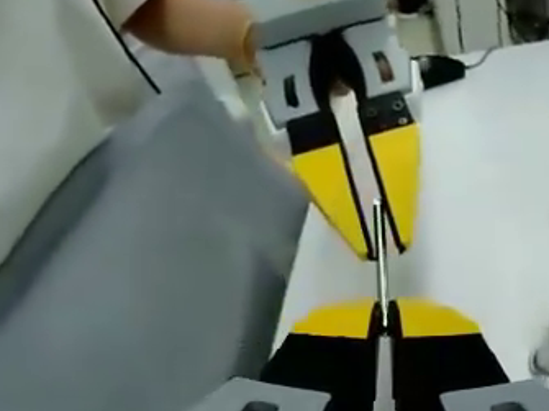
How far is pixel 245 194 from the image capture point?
1.019 feet

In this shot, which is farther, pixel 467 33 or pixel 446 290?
pixel 467 33

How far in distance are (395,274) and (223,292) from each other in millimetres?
134

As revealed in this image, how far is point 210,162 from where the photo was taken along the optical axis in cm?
29.4

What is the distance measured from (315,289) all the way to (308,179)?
0.147m

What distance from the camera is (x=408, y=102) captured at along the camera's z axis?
140 mm

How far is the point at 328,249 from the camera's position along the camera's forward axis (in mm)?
287

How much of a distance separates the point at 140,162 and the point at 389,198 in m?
0.203

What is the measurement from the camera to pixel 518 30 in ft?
5.351

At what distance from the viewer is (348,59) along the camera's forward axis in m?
0.174

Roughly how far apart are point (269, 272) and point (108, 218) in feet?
0.478

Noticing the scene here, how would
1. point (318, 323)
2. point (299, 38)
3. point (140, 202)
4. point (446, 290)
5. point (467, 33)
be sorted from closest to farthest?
1. point (318, 323)
2. point (299, 38)
3. point (446, 290)
4. point (140, 202)
5. point (467, 33)

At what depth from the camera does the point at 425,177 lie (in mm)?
295

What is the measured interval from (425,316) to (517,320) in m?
0.133

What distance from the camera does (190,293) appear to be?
255 mm

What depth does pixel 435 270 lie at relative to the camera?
22.4 cm

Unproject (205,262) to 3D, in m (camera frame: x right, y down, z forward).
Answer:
(-0.056, 0.046, 0.271)

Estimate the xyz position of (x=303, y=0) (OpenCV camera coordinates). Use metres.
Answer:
(0.010, -0.105, 0.157)

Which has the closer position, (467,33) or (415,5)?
(467,33)

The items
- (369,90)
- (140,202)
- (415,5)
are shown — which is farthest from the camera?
(415,5)

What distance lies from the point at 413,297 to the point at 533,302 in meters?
0.081

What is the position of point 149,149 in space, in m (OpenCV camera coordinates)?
(-0.102, -0.040, 0.265)

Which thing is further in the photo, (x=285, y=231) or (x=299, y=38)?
(x=285, y=231)
